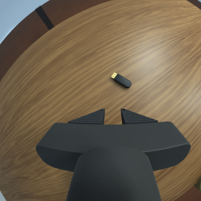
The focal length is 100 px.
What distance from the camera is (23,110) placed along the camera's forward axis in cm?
28.4

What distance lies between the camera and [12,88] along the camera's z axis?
0.326 m

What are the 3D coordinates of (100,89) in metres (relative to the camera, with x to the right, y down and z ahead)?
(0.001, -0.026, 0.239)

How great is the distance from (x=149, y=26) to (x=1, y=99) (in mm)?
710

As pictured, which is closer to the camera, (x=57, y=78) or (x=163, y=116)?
(x=163, y=116)

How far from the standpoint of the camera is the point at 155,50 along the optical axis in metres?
0.232

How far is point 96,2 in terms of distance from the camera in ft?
4.326

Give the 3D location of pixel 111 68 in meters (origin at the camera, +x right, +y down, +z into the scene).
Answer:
(0.027, -0.081, 0.246)

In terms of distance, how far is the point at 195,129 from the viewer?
0.547ft

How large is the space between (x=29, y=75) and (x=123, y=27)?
371 millimetres

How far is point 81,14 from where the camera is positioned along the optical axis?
340mm

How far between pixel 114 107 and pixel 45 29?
6.743ft

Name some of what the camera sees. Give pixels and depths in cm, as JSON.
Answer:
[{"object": "plug", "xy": [121, 80], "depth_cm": 22.3}]

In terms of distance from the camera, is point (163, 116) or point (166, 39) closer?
point (163, 116)

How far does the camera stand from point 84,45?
0.282 m

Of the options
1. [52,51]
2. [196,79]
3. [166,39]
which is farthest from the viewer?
[52,51]

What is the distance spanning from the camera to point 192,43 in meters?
0.211

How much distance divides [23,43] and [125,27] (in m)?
2.335
